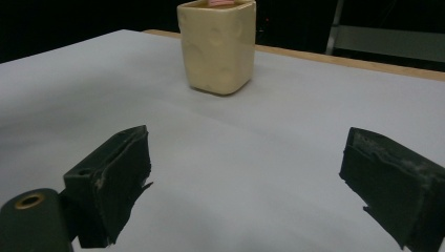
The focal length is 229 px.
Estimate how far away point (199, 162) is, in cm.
21.9
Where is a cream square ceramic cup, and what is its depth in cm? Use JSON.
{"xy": [218, 44], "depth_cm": 27.0}
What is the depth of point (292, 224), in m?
0.165
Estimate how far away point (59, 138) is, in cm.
25.8
